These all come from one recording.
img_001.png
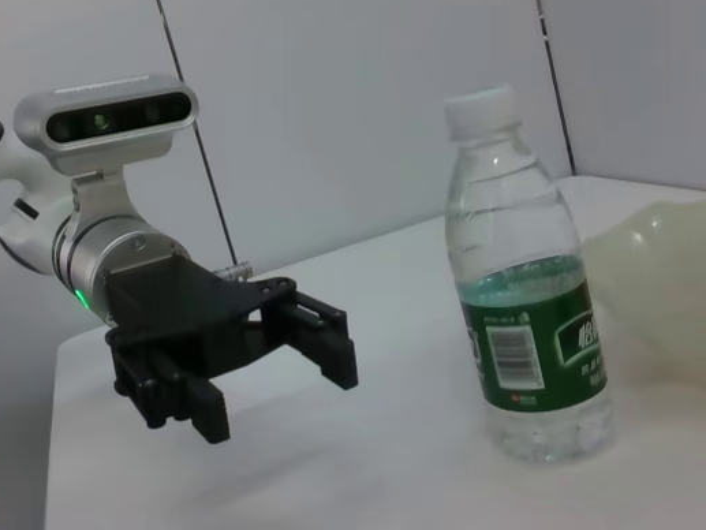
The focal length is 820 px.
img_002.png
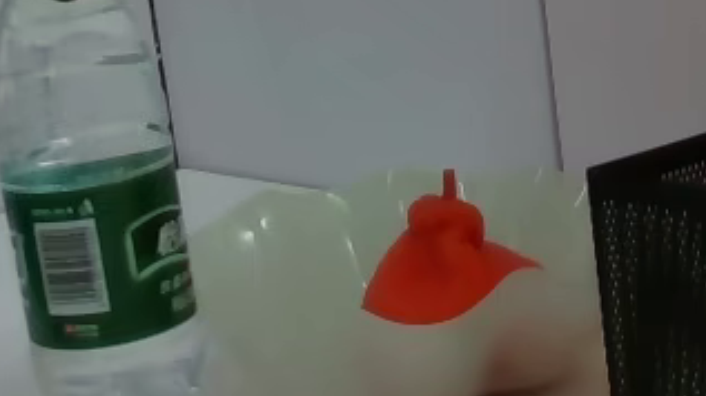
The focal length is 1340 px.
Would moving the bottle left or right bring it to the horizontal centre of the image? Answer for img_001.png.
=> left
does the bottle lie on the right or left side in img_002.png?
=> left
